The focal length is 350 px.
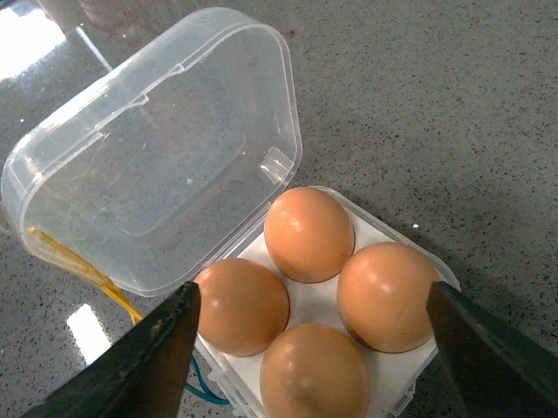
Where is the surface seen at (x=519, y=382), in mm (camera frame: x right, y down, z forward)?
(45, 32, 65)

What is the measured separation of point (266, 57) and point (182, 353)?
9.4 centimetres

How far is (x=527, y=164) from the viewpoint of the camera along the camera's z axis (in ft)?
0.626

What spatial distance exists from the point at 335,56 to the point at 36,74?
0.390 metres

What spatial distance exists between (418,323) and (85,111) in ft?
0.399

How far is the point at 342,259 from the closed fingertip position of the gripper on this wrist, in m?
0.053

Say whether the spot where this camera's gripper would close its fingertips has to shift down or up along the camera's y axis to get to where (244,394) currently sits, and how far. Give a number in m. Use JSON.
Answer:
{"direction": "down", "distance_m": 0.050}

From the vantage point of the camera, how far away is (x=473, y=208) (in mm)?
186

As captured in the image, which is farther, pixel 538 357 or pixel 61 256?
pixel 61 256

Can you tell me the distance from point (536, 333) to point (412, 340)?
70mm

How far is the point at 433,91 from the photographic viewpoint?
0.238m

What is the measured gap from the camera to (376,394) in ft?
0.420

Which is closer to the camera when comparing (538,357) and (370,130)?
(538,357)

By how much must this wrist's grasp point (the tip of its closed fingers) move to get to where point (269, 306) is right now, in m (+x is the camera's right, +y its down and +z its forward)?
(-0.012, 0.015, 0.040)

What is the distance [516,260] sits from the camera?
0.546 feet

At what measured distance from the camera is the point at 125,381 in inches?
2.50

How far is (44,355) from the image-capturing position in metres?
0.214

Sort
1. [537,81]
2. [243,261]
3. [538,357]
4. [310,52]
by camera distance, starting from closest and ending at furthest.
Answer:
[538,357]
[243,261]
[537,81]
[310,52]

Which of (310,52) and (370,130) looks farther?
(310,52)

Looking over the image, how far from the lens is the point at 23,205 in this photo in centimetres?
8.4

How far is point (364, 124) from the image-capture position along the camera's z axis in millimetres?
239

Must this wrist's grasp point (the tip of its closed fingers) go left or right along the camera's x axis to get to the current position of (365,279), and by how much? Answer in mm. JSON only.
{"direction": "right", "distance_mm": 23}

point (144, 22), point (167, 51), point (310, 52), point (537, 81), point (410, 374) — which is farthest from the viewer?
point (144, 22)

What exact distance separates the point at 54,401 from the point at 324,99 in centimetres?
24.8

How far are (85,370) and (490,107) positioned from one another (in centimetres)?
24.8

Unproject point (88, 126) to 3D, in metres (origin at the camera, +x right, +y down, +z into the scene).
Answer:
(-0.049, -0.022, 0.089)

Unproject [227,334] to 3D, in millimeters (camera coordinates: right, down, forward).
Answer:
(-20, 47, 134)
